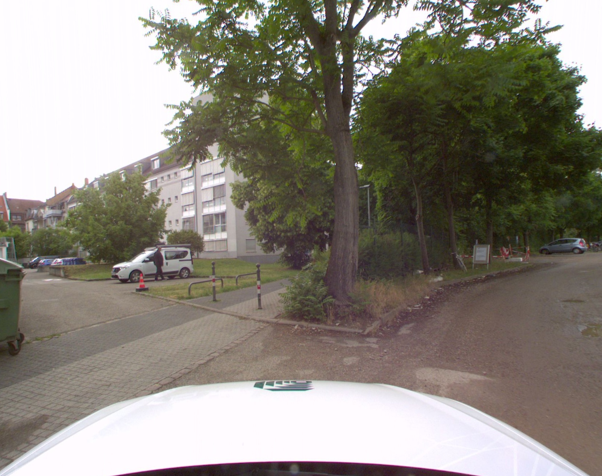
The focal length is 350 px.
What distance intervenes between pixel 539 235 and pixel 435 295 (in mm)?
46127

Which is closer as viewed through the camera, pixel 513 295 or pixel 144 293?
pixel 513 295

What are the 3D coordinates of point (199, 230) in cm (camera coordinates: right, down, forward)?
(-1241, -91, 4229)

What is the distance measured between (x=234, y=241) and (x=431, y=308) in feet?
105

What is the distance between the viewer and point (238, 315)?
7.61 m

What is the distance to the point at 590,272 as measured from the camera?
47.9ft

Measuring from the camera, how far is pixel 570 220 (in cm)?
4590

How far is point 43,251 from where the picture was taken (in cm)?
6472

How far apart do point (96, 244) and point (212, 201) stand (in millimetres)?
19886

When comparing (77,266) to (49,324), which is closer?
(49,324)

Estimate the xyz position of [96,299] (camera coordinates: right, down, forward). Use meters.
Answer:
(-6.39, 1.89, 10.59)

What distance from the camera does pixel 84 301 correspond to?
10.2m

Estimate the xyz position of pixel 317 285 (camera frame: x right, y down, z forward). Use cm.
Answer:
(30, 93, 715)

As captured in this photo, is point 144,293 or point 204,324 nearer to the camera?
point 204,324

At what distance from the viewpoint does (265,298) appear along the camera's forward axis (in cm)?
992

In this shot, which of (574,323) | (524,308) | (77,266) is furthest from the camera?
(77,266)

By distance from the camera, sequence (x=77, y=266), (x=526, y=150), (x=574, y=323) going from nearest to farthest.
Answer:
1. (x=574, y=323)
2. (x=526, y=150)
3. (x=77, y=266)

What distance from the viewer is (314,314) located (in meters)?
6.68

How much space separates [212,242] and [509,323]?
1459 inches

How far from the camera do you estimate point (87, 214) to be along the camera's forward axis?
100 feet

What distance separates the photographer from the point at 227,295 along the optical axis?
10.6 m

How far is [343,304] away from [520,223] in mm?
31889

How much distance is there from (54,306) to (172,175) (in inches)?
1539
